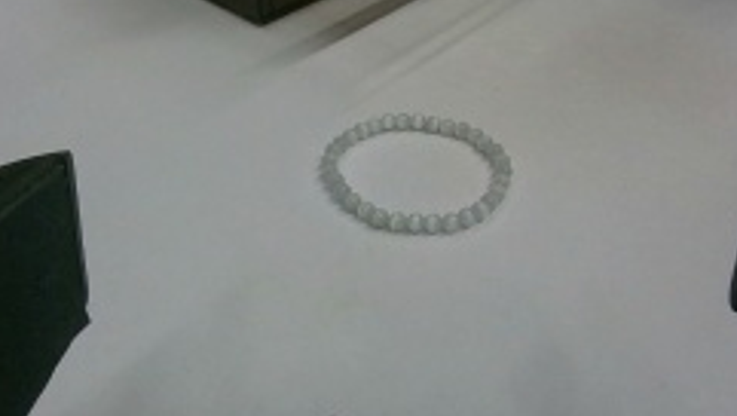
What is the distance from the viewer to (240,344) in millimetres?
183

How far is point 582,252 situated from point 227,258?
0.111m

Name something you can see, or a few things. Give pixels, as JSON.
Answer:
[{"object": "bracelet", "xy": [417, 172]}]

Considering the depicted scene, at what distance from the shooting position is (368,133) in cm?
25.3

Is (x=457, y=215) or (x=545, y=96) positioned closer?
(x=457, y=215)

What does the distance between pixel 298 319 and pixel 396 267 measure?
35 mm

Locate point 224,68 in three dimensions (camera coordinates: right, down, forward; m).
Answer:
(-0.063, -0.061, 0.286)

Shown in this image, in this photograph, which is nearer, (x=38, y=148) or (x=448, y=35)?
(x=38, y=148)

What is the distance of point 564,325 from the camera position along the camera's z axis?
7.52 inches

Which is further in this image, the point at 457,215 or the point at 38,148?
the point at 38,148

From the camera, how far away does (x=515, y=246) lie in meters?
0.213

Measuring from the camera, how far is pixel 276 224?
0.217 metres

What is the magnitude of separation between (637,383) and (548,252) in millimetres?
48

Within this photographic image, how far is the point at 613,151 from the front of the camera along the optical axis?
0.819 feet

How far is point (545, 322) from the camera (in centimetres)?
19.2

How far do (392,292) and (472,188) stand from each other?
55mm

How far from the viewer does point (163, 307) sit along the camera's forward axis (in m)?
0.191

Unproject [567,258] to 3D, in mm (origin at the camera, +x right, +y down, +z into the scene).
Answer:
(61, 15, 210)
